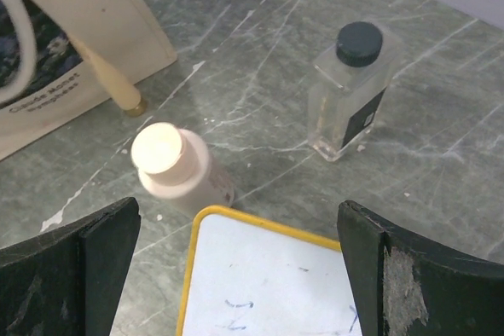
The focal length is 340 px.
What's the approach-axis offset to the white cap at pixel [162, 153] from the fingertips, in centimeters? 10.2
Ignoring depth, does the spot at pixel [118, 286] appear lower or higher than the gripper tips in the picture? Lower
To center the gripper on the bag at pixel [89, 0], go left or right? left
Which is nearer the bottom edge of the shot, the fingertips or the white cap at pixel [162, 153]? The fingertips
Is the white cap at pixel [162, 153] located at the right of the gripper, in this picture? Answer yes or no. No
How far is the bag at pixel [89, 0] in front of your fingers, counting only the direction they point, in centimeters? 30.5
